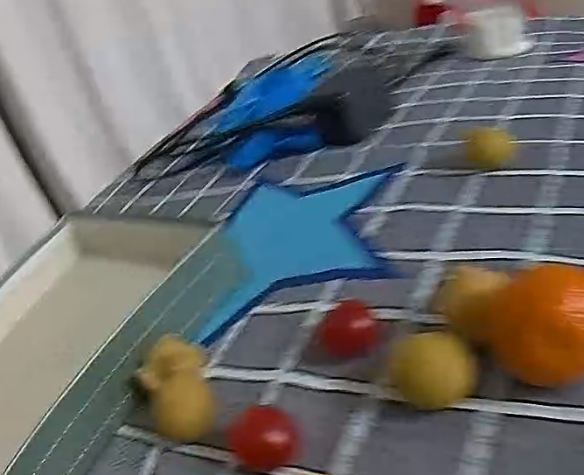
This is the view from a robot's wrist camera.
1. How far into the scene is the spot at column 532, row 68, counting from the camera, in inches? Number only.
15.8
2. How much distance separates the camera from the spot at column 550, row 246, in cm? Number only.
20.2
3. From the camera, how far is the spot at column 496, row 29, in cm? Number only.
43.9
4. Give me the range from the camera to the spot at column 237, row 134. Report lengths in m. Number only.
0.401
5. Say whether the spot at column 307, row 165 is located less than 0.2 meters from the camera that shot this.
nope
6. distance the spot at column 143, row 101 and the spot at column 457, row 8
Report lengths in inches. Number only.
25.3
